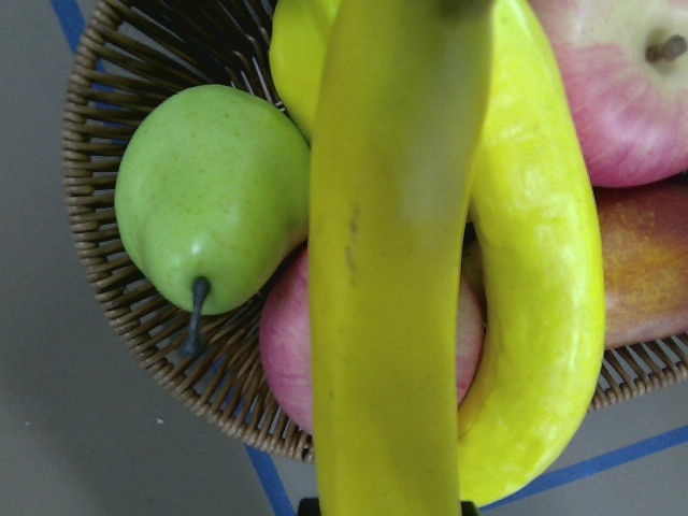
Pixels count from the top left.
Which one is less deep in the scene, pixel (595, 49) or pixel (459, 438)?
[a] pixel (459, 438)
[b] pixel (595, 49)
b
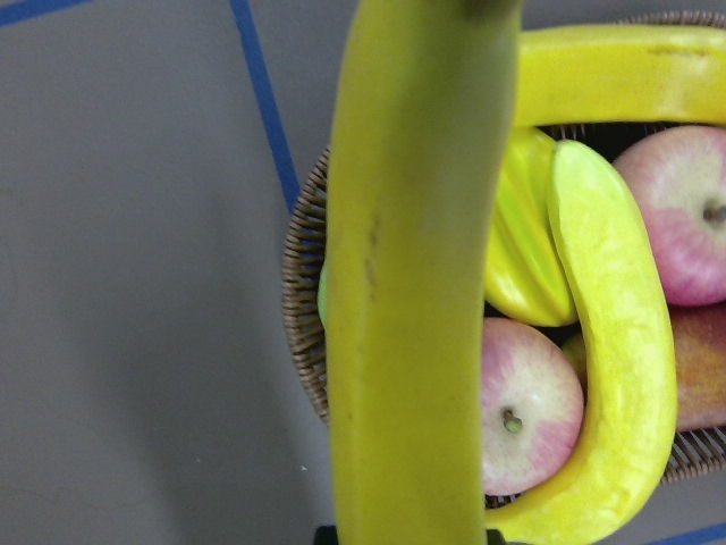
Which one is less deep in the scene, pixel (381, 115) or pixel (203, 502)?
[a] pixel (381, 115)
[b] pixel (203, 502)
a
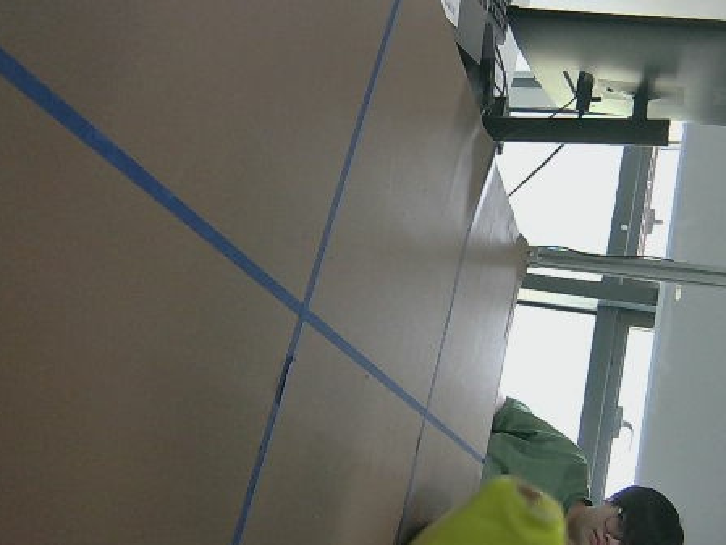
Which one is less deep in the scene, pixel (39, 123) or pixel (463, 376)?
[a] pixel (39, 123)
[b] pixel (463, 376)
a
